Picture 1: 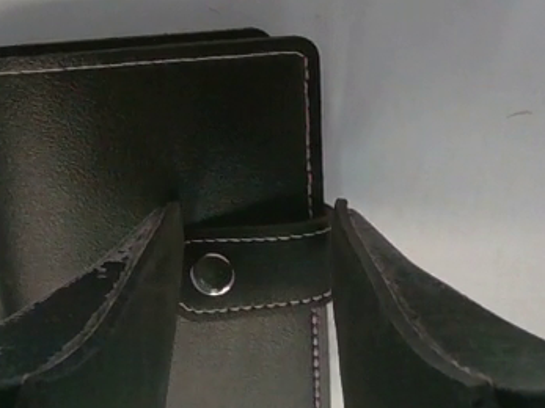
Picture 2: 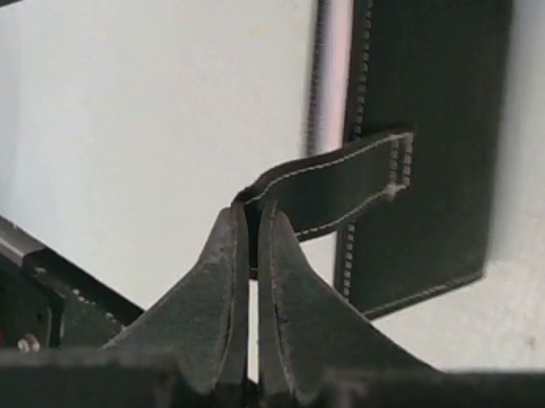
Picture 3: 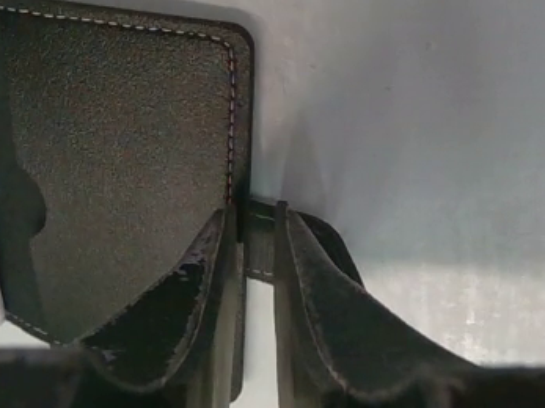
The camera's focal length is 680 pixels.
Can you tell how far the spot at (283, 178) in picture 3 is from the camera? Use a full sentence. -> The spot at (283, 178) in picture 3 sits 14.8cm from the camera.
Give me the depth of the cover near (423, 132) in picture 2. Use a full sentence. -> The cover near (423, 132) in picture 2 appears at a camera distance of 21.4cm.
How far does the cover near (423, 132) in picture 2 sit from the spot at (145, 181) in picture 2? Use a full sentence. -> The distance separating the spot at (145, 181) in picture 2 and the cover near (423, 132) in picture 2 is roughly 18.5cm.
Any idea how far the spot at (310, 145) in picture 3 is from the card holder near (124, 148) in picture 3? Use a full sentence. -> The actual distance between the spot at (310, 145) in picture 3 and the card holder near (124, 148) in picture 3 is close to 4.3cm.
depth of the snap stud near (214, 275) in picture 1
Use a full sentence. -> The camera sees the snap stud near (214, 275) in picture 1 at a depth of 15.6cm.
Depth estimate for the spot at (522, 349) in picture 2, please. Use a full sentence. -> Measured from the camera, the spot at (522, 349) in picture 2 is 26.0cm away.
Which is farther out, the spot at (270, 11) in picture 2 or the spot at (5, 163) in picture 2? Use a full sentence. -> From the camera's viewpoint, the farther of the spot at (270, 11) in picture 2 and the spot at (5, 163) in picture 2 is the spot at (5, 163) in picture 2.
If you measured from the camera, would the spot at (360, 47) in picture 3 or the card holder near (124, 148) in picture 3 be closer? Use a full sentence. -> Of the spot at (360, 47) in picture 3 and the card holder near (124, 148) in picture 3, nearest the camera position is the spot at (360, 47) in picture 3.
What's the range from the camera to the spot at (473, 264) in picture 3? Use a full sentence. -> The spot at (473, 264) in picture 3 is at a depth of 14.3cm.
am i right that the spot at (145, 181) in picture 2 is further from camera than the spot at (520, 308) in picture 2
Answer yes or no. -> Yes
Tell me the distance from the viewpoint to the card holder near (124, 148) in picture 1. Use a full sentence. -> The card holder near (124, 148) in picture 1 lies at roughly 14.8cm from the camera.
